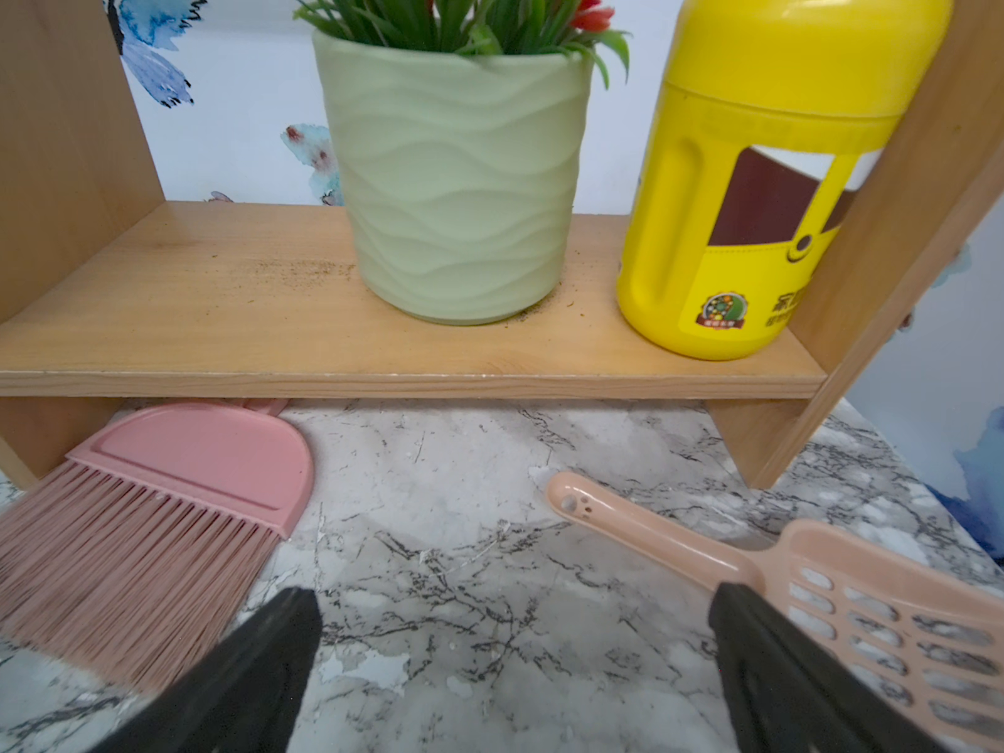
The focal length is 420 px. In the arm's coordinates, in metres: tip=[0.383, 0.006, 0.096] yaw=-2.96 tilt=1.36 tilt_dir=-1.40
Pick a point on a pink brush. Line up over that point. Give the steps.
Pink brush: pixel (112, 571)
Spot straight below the gripper: (490, 728)
Error right in the picture ≈ -0.152 m
Error up in the picture ≈ 0.041 m
Picture right, in the arm's axes = (cos(yaw), sin(yaw)) = (cos(-2.96), sin(-2.96)) = (-0.984, -0.181)
Picture up, in the arm's axes = (-sin(yaw), cos(yaw)) = (0.181, -0.984)
Move = error right · picture right + error up · picture up = -0.152 · (-0.984, -0.181) + 0.041 · (0.181, -0.984) = (0.157, -0.013) m
Target = tip + move = (0.383, 0.006) + (0.157, -0.013) = (0.540, -0.007) m
Length of the move = √(0.157² + (-0.013)²) = 0.158 m
Lined up to begin with (within 0.02 m)? 0.158 ≥ 0.02, so no
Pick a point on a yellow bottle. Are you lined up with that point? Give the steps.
Yellow bottle: pixel (790, 80)
Spot straight below the gripper: (490, 728)
Error right in the picture ≈ 0.074 m
Error up in the picture ≈ 0.096 m
Picture right, in the arm's axes = (cos(yaw), sin(yaw)) = (cos(-2.96), sin(-2.96)) = (-0.984, -0.181)
Picture up, in the arm's axes = (-sin(yaw), cos(yaw)) = (0.181, -0.984)
Move = error right · picture right + error up · picture up = 0.074 · (-0.984, -0.181) + 0.096 · (0.181, -0.984) = (-0.055, -0.108) m
Target = tip + move = (0.383, 0.006) + (-0.055, -0.108) = (0.328, -0.102) m
Length of the move = √((-0.055)² + (-0.108)²) = 0.121 m
Lined up (within 0.02 m)? 0.121 ≥ 0.02, so no
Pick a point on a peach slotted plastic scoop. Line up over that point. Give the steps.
Peach slotted plastic scoop: pixel (966, 662)
Spot straight below the gripper: (490, 728)
Error right in the picture ≈ 0.184 m
Error up in the picture ≈ 0.020 m
Picture right, in the arm's axes = (cos(yaw), sin(yaw)) = (cos(-2.96), sin(-2.96)) = (-0.984, -0.181)
Picture up, in the arm's axes = (-sin(yaw), cos(yaw)) = (0.181, -0.984)
Move = error right · picture right + error up · picture up = 0.184 · (-0.984, -0.181) + 0.020 · (0.181, -0.984) = (-0.177, -0.053) m
Target = tip + move = (0.383, 0.006) + (-0.177, -0.053) = (0.206, -0.047) m
Length of the move = √((-0.177)² + (-0.053)²) = 0.185 m
Lined up to begin with (within 0.02 m)? 0.185 ≥ 0.02, so no
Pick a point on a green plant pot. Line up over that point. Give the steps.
Green plant pot: pixel (455, 134)
Spot straight below the gripper: (490, 728)
Error right in the picture ≈ -0.020 m
Error up in the picture ≈ 0.105 m
Picture right, in the arm's axes = (cos(yaw), sin(yaw)) = (cos(-2.96), sin(-2.96)) = (-0.984, -0.181)
Picture up, in the arm's axes = (-sin(yaw), cos(yaw)) = (0.181, -0.984)
Move = error right · picture right + error up · picture up = -0.020 · (-0.984, -0.181) + 0.105 · (0.181, -0.984) = (0.039, -0.100) m
Target = tip + move = (0.383, 0.006) + (0.039, -0.100) = (0.422, -0.094) m
Length of the move = √(0.039² + (-0.100)²) = 0.107 m
Lined up to begin with (within 0.02 m)? 0.107 ≥ 0.02, so no
